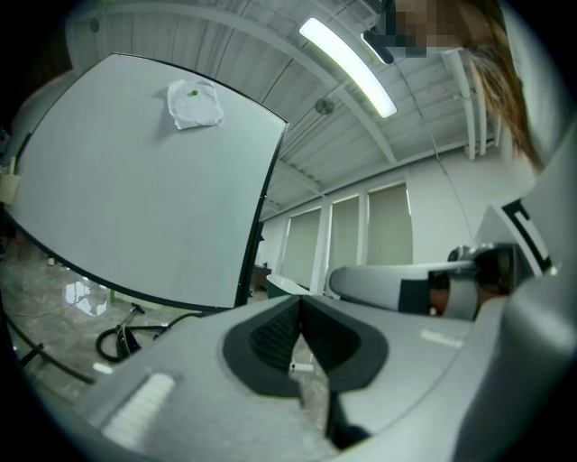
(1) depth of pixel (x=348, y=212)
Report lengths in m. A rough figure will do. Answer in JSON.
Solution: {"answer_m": 2.4}
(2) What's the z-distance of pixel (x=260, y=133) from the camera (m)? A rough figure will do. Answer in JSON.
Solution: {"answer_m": 0.5}
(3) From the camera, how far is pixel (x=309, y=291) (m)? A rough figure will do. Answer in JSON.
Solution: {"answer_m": 2.4}
